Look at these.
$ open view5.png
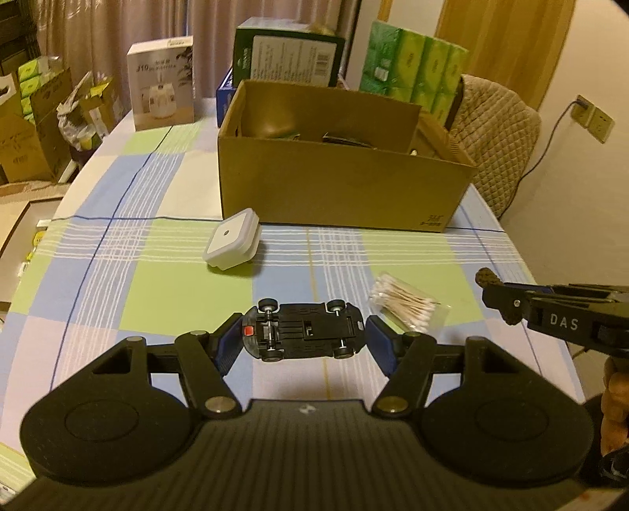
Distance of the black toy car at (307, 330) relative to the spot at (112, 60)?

69.7 inches

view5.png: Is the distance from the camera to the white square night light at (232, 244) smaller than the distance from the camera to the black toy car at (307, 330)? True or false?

False

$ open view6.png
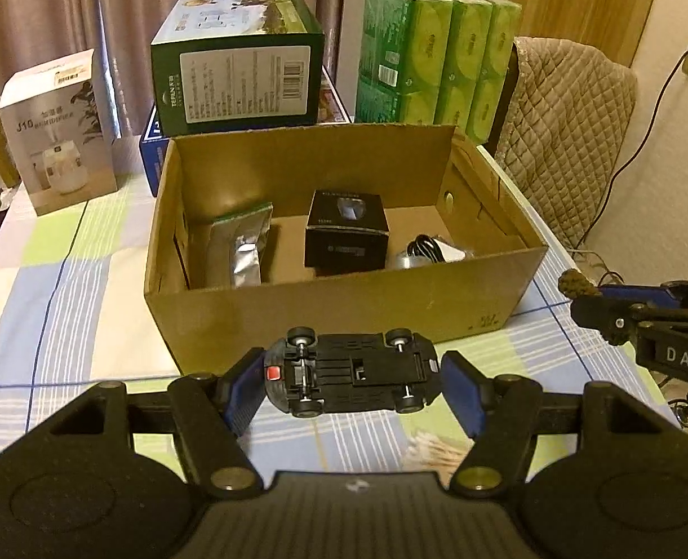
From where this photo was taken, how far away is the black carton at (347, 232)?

15.3 inches

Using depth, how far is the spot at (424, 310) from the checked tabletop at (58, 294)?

15.8 inches

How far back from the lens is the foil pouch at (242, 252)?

15.8 inches

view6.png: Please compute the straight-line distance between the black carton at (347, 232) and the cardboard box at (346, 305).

3.6 inches

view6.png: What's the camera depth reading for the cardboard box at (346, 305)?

12.8 inches

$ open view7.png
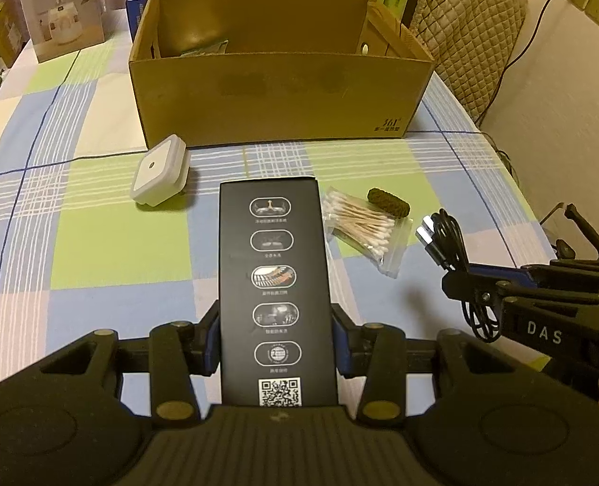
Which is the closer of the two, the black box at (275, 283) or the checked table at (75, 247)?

The black box

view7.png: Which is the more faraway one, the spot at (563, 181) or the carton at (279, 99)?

The spot at (563, 181)

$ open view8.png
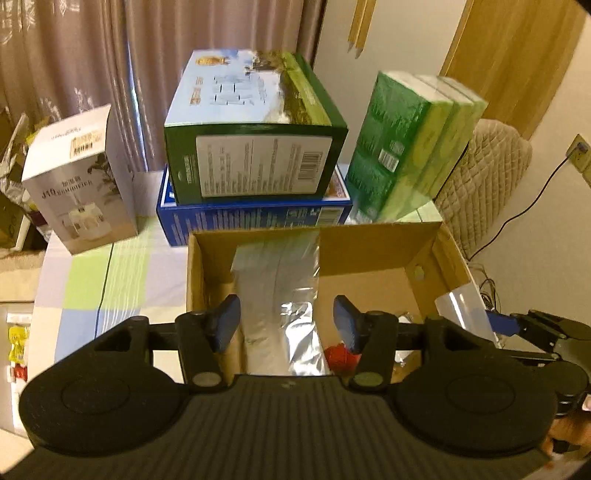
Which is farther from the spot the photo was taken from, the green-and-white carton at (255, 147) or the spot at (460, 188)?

The spot at (460, 188)

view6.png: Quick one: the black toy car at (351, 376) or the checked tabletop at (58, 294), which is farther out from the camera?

The checked tabletop

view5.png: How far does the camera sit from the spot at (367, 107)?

18.5 inches

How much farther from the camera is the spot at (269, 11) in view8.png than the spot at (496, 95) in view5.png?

8.6 inches

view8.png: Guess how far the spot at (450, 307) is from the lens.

8.1 inches

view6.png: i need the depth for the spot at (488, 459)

2.6 inches

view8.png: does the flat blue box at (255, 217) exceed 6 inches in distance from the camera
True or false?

True

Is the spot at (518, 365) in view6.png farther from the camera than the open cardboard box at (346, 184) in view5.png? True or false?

True

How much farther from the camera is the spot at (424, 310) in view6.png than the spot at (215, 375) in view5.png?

11.2 inches

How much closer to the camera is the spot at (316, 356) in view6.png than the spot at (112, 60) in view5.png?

34.8 inches

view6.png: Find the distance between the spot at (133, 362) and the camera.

14.6 inches

